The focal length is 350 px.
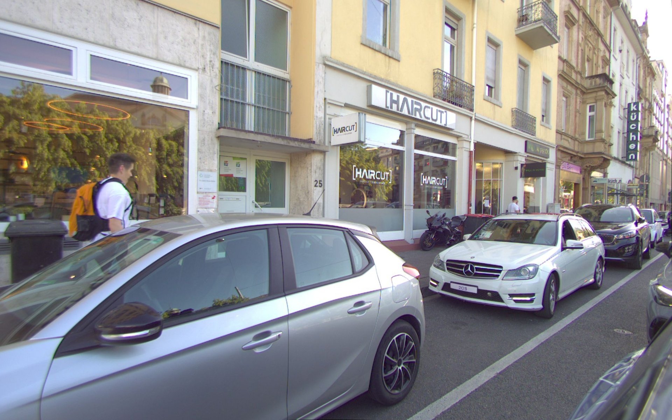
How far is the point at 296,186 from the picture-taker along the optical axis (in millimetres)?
8153

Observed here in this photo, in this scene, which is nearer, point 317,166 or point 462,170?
point 317,166

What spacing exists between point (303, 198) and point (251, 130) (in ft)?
6.09

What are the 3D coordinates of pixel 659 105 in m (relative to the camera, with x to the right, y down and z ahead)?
(40.11, -11.81, 42.51)

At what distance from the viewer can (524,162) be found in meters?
15.3

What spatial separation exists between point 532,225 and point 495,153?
336 inches

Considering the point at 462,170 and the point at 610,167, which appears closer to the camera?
the point at 462,170

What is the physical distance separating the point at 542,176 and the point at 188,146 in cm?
1768

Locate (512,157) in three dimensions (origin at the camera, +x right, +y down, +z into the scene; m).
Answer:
(7.99, -2.05, 15.34)

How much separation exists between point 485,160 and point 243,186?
11898mm

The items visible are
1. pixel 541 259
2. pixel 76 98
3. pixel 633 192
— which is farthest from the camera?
pixel 633 192

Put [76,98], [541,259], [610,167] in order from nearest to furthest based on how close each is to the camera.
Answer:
[541,259] < [76,98] < [610,167]

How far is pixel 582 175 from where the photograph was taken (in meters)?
20.9

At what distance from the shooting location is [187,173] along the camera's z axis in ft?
19.7

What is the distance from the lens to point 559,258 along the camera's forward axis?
202 inches

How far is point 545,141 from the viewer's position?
17.0m

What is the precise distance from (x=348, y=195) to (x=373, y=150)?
10.1ft

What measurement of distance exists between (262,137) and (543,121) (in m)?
15.5

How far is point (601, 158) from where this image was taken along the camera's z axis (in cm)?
2059

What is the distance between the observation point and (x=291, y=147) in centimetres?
767

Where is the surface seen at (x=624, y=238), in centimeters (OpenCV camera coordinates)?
(734, 79, 872)

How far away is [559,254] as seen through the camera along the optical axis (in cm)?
518

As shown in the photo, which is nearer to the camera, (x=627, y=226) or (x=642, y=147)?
(x=627, y=226)
